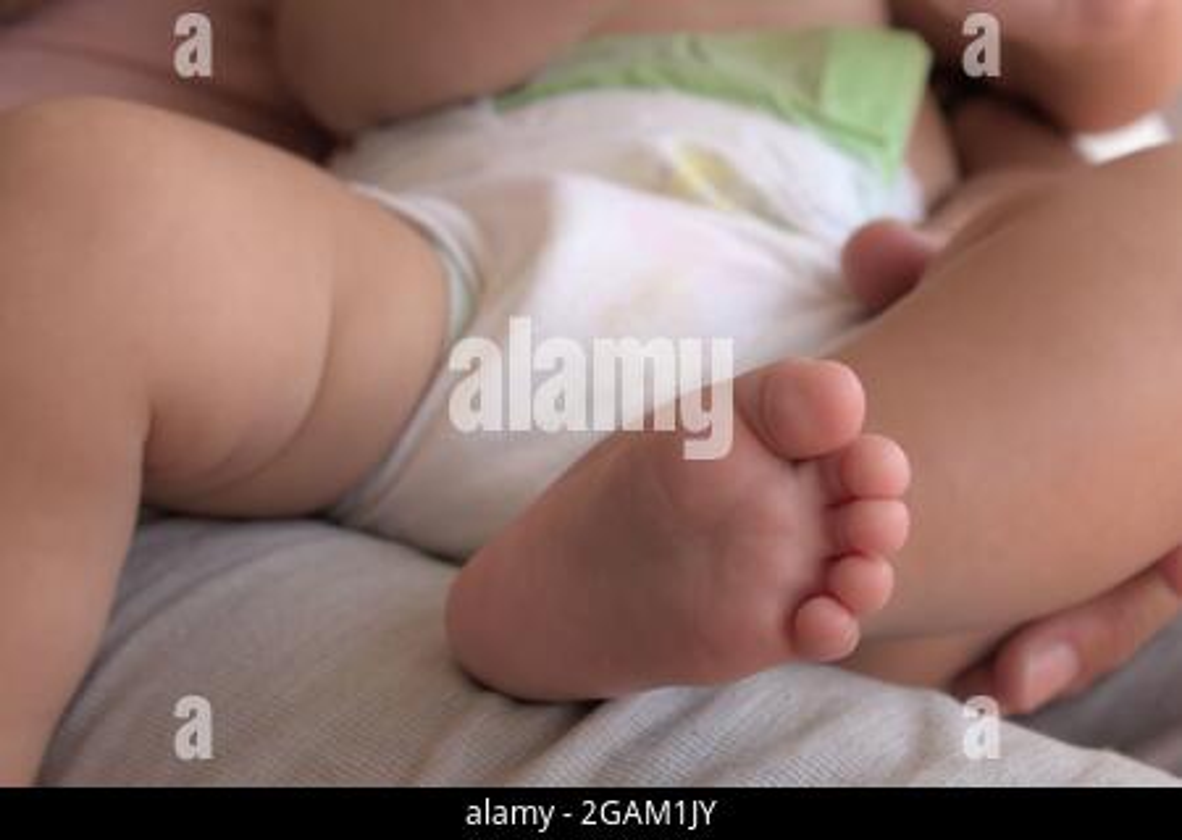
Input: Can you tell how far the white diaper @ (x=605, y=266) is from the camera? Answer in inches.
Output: 20 in
